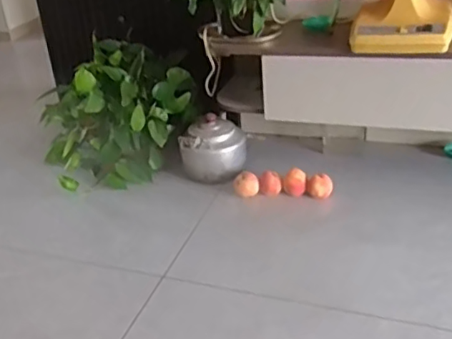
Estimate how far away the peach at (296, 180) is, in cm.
157.1
